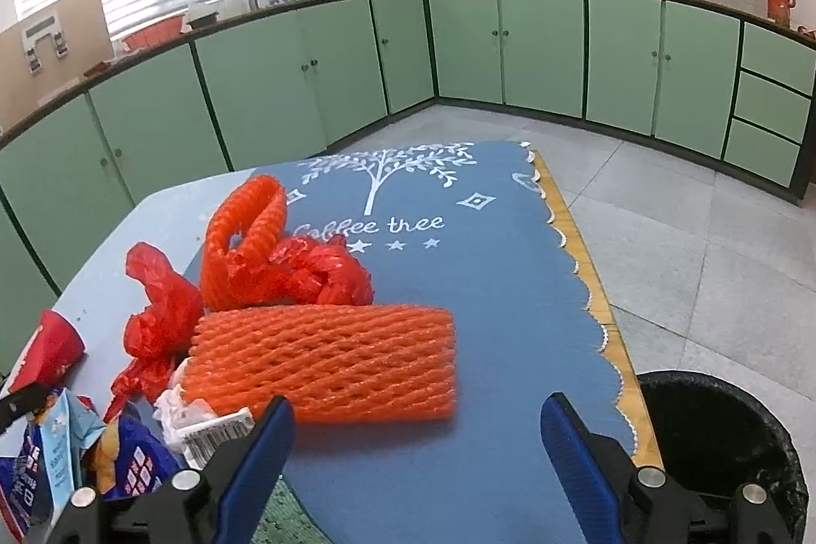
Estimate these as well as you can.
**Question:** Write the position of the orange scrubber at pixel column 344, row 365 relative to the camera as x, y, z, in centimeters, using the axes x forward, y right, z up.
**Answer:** 16.7, -3.2, -3.1

